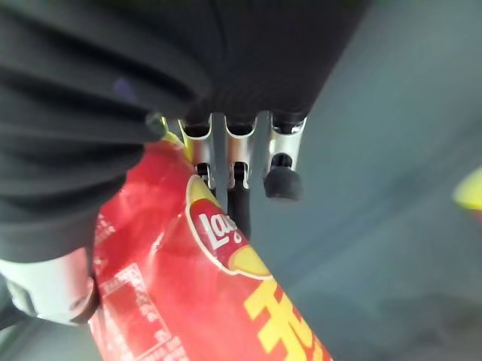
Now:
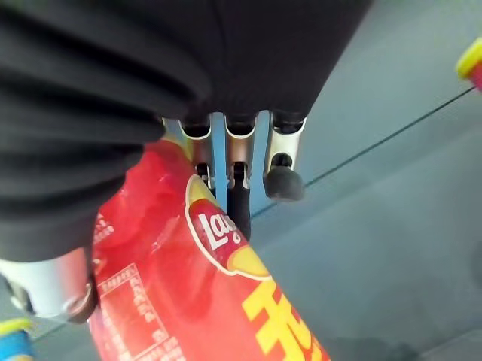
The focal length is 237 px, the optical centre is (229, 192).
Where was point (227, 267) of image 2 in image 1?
moved
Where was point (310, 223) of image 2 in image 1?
[364, 241]
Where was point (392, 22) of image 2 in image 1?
[418, 52]
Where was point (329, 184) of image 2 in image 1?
[376, 208]
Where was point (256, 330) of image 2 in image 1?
moved
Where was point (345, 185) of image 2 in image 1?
[390, 208]
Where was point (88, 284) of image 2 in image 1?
on the gripper
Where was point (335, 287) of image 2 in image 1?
[391, 285]
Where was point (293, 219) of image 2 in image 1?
[349, 238]
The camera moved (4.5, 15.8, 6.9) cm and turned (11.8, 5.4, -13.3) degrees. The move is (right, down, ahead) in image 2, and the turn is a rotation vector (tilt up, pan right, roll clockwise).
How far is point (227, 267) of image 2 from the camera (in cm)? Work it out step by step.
Same point in image 1: it moved, so can't triangulate
Depth by eye ~ 9.1 cm
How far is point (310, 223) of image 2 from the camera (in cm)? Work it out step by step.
Same point in image 1: (364, 241)
Lens distortion: small
Corrected for the turn = (364, 241) rotated by (-11.8, -5.4, 13.3) degrees = (324, 320)
Disparity in y = 320 - 223 = 97 px
Pixels from centre = 320 - 192 = 128 px
Depth = (focal length * move down - pixels from centre * move ahead) / disparity = (237 * 15.8 - 128 * 6.9) / 97 = (3744.6 - 883.2) / 97 = 2861.4 / 97 = 29.5 cm
